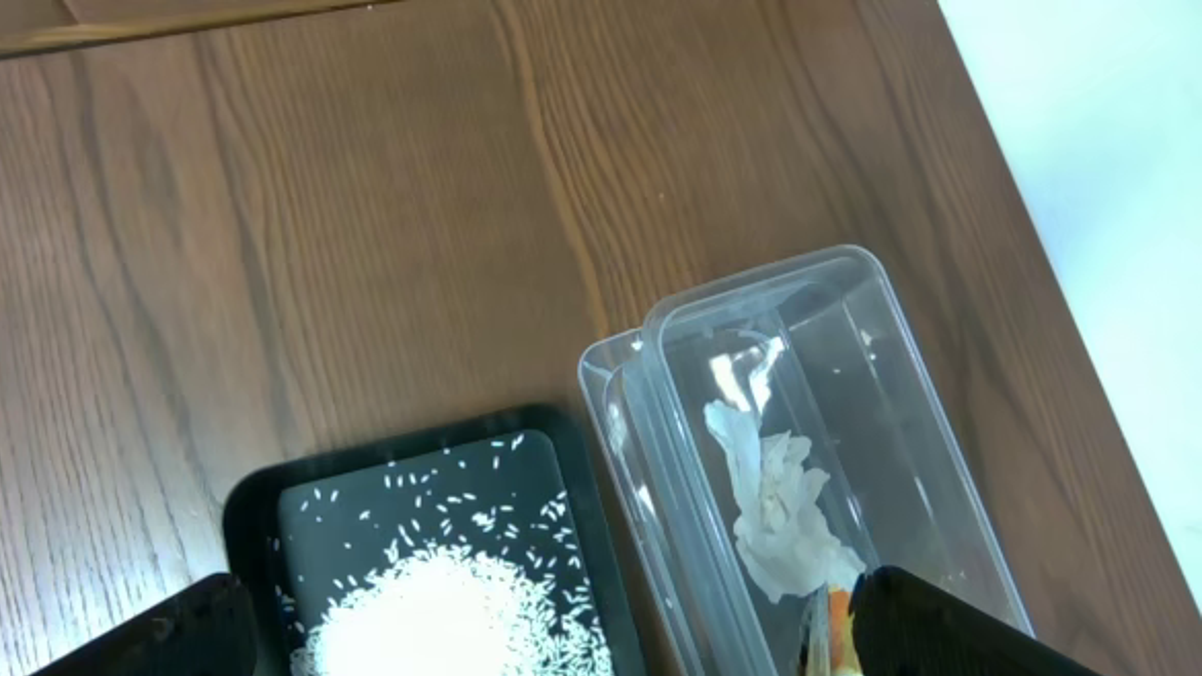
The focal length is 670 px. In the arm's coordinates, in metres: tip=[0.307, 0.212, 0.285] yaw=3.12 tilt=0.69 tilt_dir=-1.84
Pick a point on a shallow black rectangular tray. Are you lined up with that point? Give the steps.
Shallow black rectangular tray: pixel (253, 500)
Where the gripper would land, going straight down: (439, 533)
Error right in the picture ≈ -0.101 m
Error up in the picture ≈ 0.017 m
Picture right, in the arm's axes = (cos(yaw), sin(yaw)) = (cos(3.12), sin(3.12)) = (-1.000, 0.022)
Picture up, in the arm's axes = (-sin(yaw), cos(yaw)) = (-0.022, -1.000)
Move = error right × picture right + error up × picture up = -0.101 × (-1.000, 0.022) + 0.017 × (-0.022, -1.000) = (0.101, -0.019) m
Target = tip + move = (0.307, 0.212) + (0.101, -0.019) = (0.408, 0.193) m
Distance to move = √(0.101² + (-0.019)²) = 0.103 m
Lined up (within 0.02 m)? 0.103 ≥ 0.02, so no
